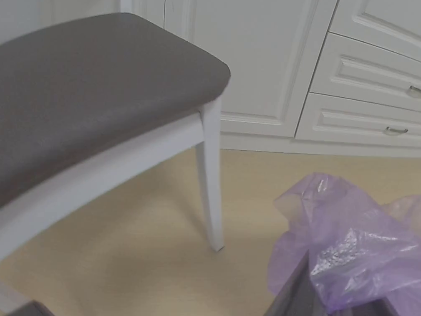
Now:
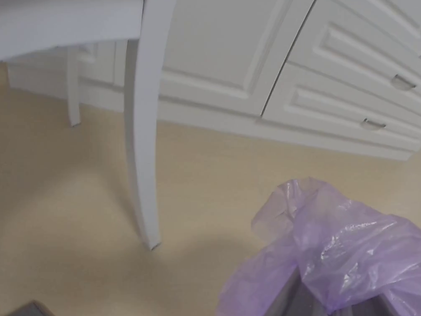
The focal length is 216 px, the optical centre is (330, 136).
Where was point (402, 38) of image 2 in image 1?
[411, 53]
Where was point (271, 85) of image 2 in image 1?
[299, 112]
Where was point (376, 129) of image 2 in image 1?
[399, 134]
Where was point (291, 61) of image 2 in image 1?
[313, 91]
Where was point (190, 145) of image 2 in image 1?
[239, 167]
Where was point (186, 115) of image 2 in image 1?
[233, 143]
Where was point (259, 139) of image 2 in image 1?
[295, 154]
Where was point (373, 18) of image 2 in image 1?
[380, 42]
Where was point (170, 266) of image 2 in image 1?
[233, 263]
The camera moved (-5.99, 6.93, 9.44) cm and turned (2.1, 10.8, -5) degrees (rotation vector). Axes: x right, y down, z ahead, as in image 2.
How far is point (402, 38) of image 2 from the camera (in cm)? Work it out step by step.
In image 1: (411, 53)
Lens distortion: too large to triangulate
Depth by eye ≈ 59.1 cm
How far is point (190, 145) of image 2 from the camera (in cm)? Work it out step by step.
In image 1: (239, 167)
Lens distortion: too large to triangulate
Depth by eye ≈ 49.9 cm
